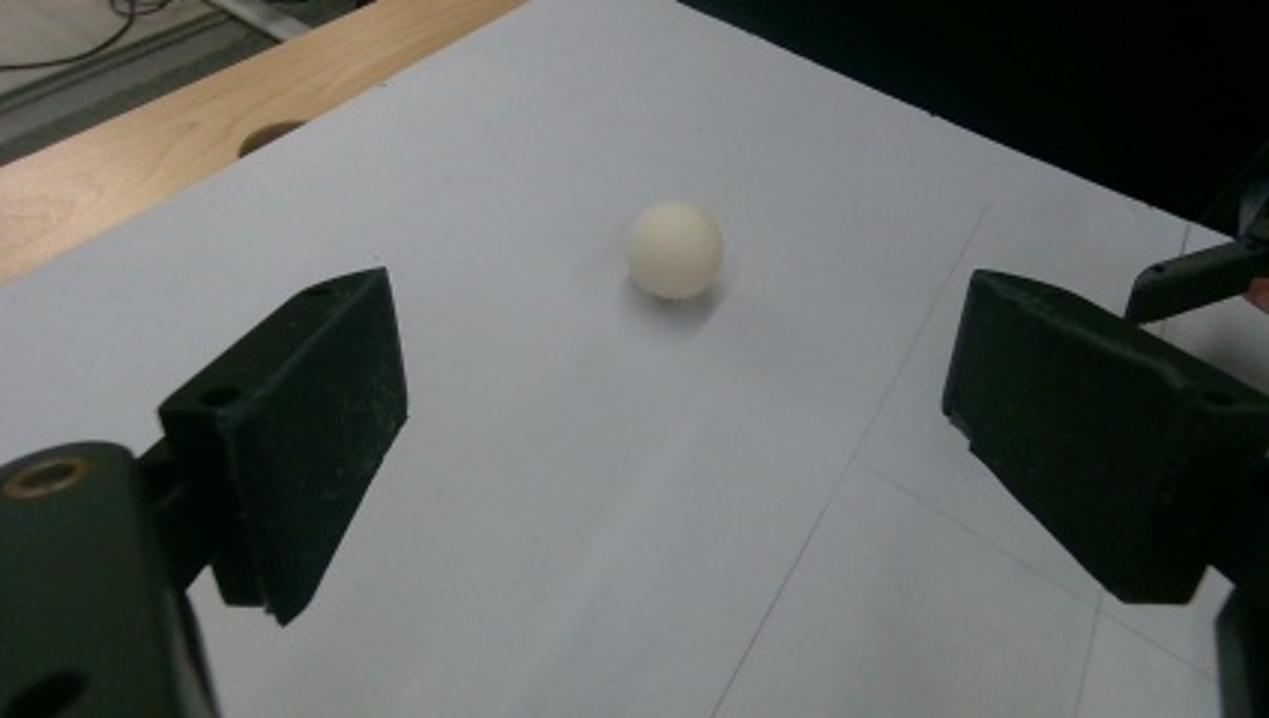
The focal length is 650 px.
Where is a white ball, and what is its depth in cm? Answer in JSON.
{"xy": [674, 240], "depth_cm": 25.1}
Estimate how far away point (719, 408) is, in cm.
24.9
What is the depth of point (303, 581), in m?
0.073
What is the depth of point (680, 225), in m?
0.252
